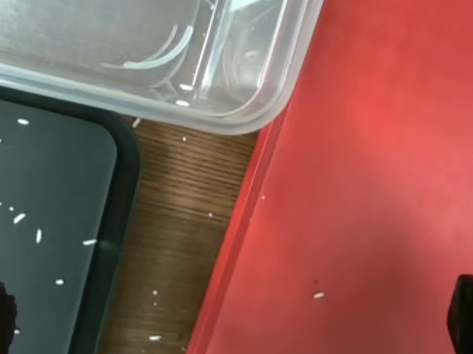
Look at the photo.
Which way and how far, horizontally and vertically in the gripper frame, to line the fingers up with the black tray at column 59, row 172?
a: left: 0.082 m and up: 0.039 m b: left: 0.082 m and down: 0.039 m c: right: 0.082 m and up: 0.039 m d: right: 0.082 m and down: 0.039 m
b
